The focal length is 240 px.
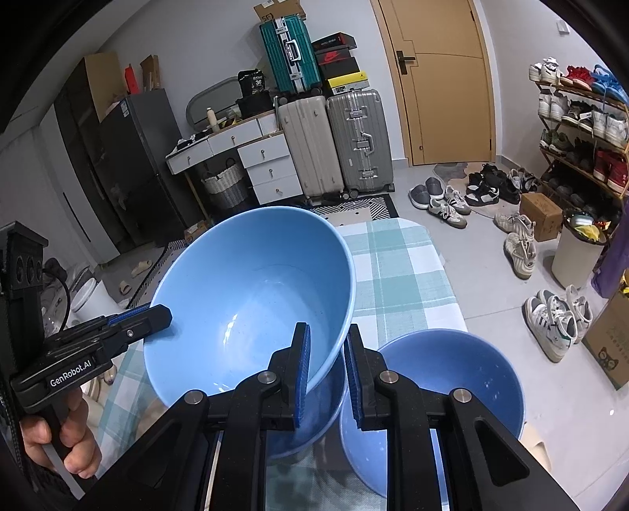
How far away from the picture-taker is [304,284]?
21.0 cm

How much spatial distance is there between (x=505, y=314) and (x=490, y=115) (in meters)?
2.294

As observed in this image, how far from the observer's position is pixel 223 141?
1.659 m

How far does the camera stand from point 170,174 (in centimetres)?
191.2

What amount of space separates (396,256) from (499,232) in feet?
3.758

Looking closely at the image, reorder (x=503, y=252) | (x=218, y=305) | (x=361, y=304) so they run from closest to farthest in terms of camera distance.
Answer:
(x=218, y=305), (x=361, y=304), (x=503, y=252)

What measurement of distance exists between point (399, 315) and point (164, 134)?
8.281 feet

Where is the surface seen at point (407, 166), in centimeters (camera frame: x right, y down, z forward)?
(93.0, -90.8, 219.1)

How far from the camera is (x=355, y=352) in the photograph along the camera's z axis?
0.298 ft

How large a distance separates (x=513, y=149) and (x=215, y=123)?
2.768 metres

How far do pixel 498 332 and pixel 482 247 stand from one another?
0.555m

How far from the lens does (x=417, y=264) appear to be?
44.9 cm

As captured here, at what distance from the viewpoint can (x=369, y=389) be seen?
0.069m

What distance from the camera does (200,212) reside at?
2.280m

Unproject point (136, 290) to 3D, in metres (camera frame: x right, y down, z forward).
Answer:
(-1.578, 0.280, 1.686)

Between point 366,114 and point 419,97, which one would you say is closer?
point 366,114

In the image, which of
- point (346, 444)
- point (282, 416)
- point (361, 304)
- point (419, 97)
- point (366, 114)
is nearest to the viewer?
point (282, 416)

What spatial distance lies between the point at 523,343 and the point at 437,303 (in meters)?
0.706

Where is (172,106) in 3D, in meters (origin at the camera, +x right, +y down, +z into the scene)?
(-1.506, -1.588, 1.839)

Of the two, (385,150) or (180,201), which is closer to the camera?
(385,150)

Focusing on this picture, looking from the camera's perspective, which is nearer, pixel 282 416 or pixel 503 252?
pixel 282 416

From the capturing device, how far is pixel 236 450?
0.042 meters

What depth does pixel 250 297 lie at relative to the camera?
23.1cm
